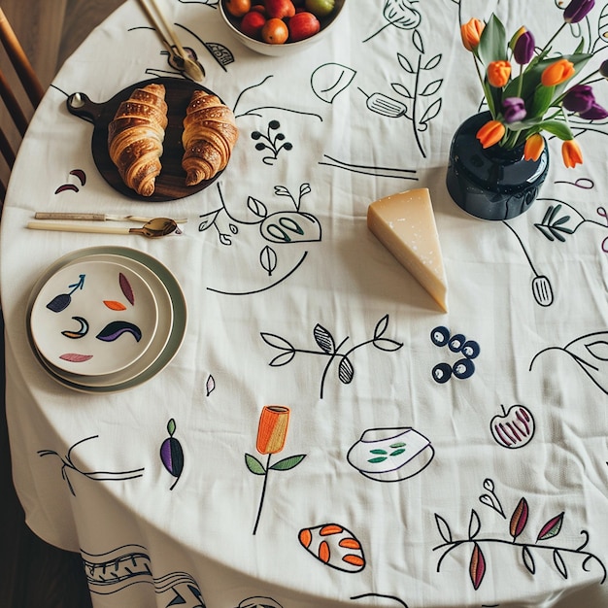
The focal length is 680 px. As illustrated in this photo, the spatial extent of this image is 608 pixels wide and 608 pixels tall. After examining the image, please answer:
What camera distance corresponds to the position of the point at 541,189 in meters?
1.20

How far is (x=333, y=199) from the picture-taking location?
3.95ft

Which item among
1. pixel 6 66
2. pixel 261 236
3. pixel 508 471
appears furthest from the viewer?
pixel 6 66

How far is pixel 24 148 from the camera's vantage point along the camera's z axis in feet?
4.05

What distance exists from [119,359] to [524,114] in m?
0.69

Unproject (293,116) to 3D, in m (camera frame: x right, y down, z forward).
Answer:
(-0.02, -0.36, 1.29)

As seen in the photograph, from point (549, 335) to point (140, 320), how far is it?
651mm

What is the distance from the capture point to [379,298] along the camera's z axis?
1116 mm

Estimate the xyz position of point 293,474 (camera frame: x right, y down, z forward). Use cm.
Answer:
(-1, 25, 98)

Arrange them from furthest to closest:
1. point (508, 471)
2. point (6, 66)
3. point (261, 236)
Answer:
point (6, 66)
point (261, 236)
point (508, 471)

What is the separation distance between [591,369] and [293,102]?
72 centimetres

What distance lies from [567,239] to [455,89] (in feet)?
1.21

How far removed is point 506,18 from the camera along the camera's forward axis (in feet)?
4.53

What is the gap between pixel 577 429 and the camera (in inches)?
39.8

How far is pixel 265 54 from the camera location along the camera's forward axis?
1.34 meters

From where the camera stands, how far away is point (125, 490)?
3.17 feet

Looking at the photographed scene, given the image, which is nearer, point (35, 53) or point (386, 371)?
point (386, 371)

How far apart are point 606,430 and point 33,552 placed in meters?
1.45

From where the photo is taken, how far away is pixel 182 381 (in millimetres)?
1055

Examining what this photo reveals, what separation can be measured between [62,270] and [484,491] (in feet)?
2.39

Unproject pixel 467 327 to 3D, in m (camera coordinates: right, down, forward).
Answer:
(0.26, 0.04, 1.09)

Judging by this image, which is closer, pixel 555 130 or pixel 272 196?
pixel 555 130

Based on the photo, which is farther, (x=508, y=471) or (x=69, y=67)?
(x=69, y=67)
